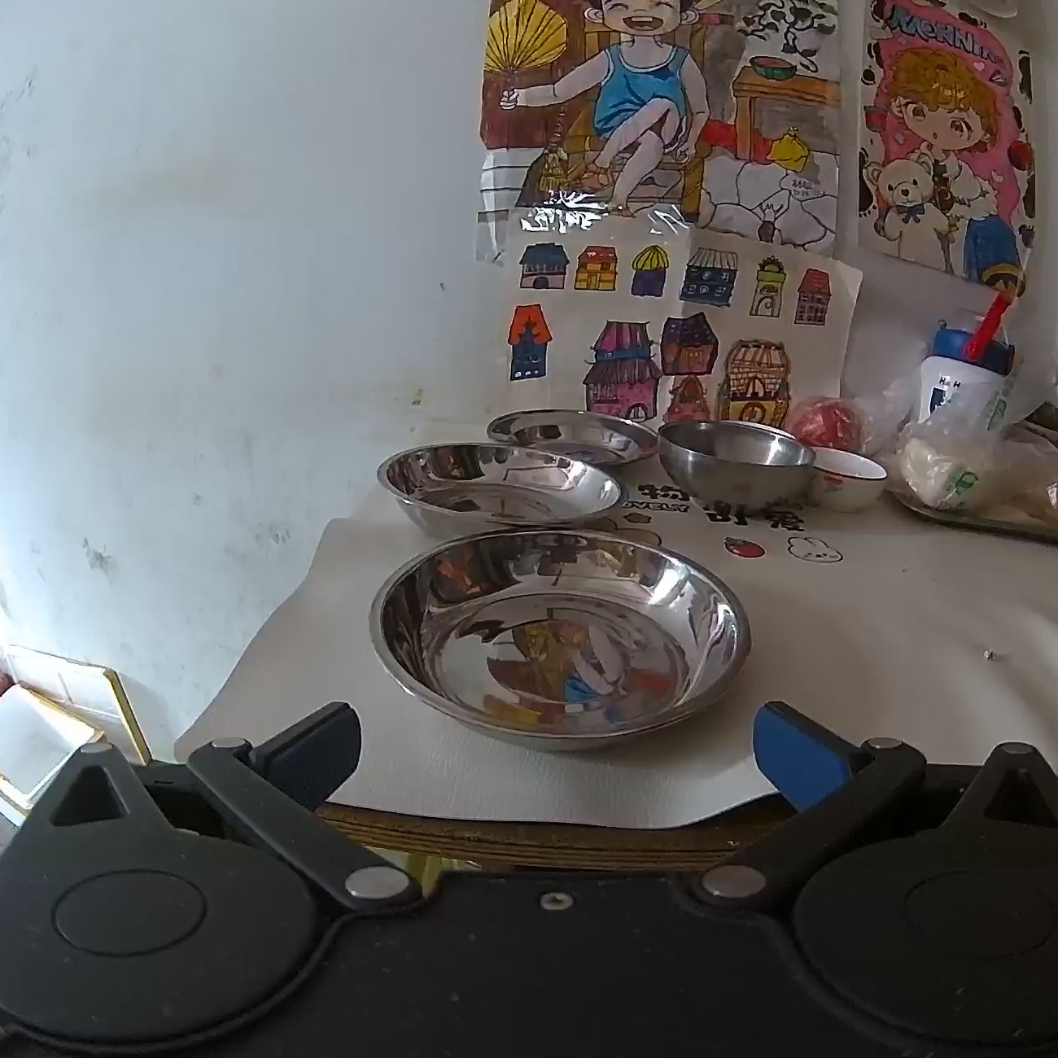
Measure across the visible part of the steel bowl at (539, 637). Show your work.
Real size ≈ 15.4 cm
Edge pixels: (373, 640), (749, 640)
Apparent size = 749 - 373 = 376 px
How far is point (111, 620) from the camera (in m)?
0.784
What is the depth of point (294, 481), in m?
0.672
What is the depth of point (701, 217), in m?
0.529
